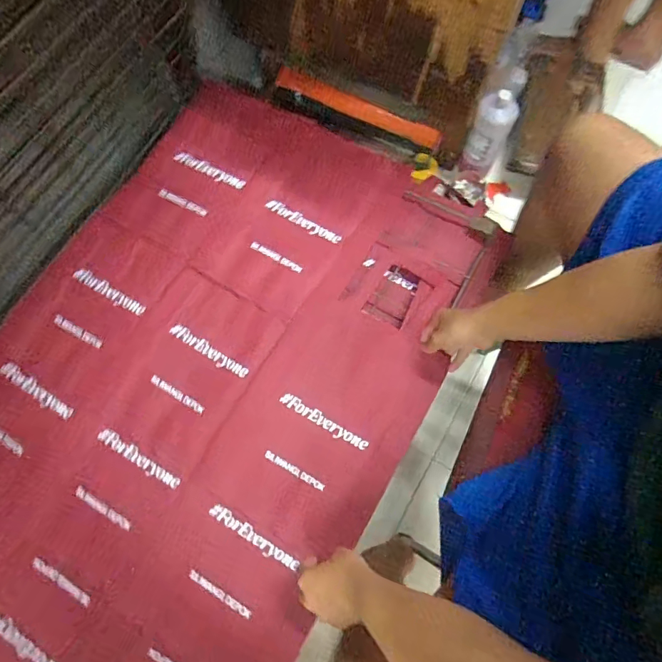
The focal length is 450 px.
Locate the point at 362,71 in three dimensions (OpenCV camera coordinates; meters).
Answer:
(0.071, -0.576, 1.003)

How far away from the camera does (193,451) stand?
0.67 m

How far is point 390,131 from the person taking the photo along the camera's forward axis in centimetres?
116.0

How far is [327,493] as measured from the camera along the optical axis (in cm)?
64.8

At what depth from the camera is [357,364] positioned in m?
0.72

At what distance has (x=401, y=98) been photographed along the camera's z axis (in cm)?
104.2

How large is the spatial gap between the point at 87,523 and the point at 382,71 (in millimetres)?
1021

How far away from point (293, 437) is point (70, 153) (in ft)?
2.33

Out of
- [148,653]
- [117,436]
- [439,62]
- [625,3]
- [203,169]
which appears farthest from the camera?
[625,3]

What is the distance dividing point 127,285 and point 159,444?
27.3 centimetres

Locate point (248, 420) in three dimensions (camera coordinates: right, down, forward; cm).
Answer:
(-12.4, 13.5, 68.1)

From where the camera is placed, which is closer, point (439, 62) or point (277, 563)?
point (277, 563)

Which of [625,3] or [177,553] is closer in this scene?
[177,553]

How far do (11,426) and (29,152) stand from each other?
508 mm

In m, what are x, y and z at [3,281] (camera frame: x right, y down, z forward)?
(-0.655, -0.099, 0.903)

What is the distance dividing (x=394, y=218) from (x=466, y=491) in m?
0.48

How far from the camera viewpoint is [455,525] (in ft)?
1.58

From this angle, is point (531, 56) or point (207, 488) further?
point (531, 56)

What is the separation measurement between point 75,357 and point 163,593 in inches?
15.00

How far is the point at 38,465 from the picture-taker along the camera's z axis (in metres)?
0.68

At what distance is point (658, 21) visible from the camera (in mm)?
1478

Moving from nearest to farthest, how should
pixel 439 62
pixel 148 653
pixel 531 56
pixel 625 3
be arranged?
1. pixel 148 653
2. pixel 439 62
3. pixel 531 56
4. pixel 625 3

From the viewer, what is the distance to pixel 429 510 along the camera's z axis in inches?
36.70
